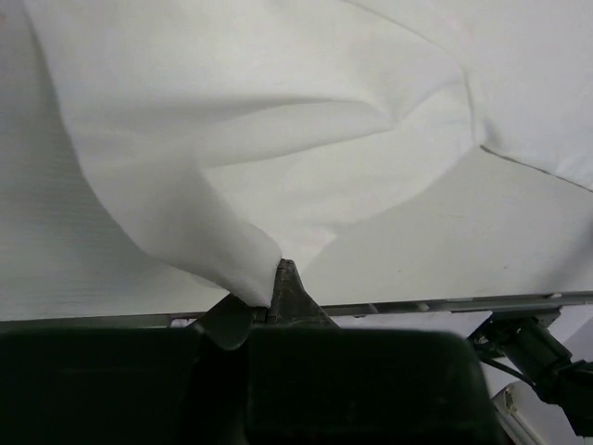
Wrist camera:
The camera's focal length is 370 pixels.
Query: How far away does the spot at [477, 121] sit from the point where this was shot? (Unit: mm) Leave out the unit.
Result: 220
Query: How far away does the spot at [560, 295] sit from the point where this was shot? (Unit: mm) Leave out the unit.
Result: 516
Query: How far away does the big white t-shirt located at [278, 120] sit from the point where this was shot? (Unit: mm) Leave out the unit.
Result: 168
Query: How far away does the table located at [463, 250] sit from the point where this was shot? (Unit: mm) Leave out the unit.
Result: 317
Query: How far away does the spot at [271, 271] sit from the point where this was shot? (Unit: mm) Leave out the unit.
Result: 126
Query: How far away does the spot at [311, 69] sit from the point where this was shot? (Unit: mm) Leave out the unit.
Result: 160
